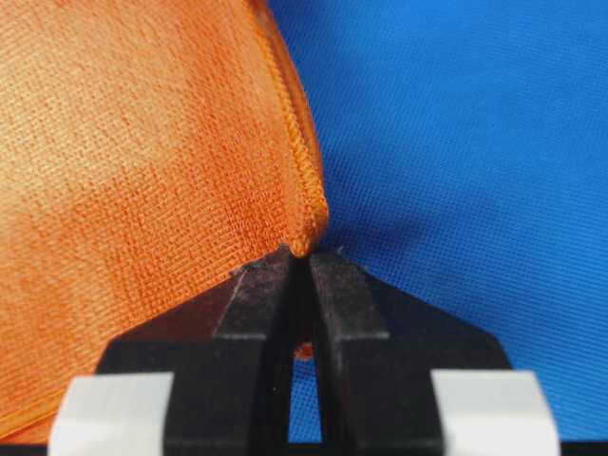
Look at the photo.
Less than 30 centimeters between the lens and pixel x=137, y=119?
Yes.
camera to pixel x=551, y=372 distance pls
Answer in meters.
0.169 meters.
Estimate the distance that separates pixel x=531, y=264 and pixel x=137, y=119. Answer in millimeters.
123 millimeters.
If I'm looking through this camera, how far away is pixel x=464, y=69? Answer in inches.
7.5 inches.
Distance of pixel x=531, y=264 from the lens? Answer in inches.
6.9 inches.
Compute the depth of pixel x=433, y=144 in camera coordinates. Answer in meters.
0.185 meters.
